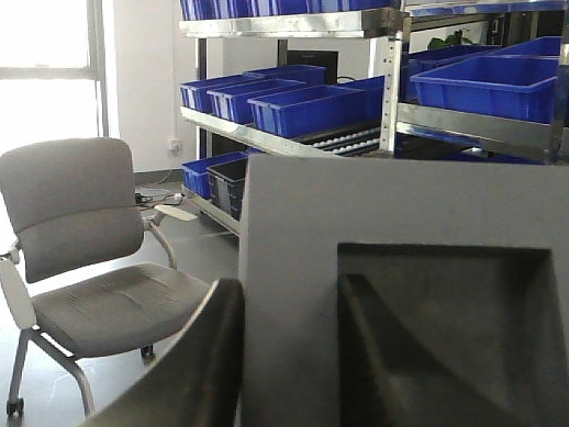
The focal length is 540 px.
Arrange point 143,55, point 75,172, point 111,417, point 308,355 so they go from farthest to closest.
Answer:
point 143,55 > point 75,172 > point 308,355 > point 111,417

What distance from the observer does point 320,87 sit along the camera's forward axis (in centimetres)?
280.6

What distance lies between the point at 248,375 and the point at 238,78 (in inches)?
140.15

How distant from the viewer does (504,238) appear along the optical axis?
0.365 feet

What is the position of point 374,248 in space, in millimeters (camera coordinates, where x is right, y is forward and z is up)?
(19, 113, -7)

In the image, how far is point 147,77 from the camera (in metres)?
4.419

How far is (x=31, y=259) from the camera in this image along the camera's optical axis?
5.477ft

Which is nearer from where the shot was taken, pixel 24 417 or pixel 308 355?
pixel 308 355

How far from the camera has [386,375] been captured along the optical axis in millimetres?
80

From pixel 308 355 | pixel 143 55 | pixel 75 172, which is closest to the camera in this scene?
pixel 308 355

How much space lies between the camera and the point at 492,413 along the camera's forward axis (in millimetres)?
71

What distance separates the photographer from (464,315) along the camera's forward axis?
0.119 metres

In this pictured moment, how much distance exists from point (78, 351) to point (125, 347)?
0.383ft

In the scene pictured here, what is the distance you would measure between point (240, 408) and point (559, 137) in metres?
1.563

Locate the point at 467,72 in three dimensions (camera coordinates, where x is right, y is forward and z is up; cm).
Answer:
(67.3, 197.3, 51.7)

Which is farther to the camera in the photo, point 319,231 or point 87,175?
point 87,175

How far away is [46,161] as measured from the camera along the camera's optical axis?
173.0cm

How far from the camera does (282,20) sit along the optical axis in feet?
7.776

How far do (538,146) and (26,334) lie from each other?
1557 mm

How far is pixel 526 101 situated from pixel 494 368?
1581 millimetres

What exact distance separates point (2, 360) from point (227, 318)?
236.7 centimetres

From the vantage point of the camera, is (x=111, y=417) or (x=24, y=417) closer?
(x=111, y=417)

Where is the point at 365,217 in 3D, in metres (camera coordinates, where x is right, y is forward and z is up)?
(0.016, 0.111, -0.001)
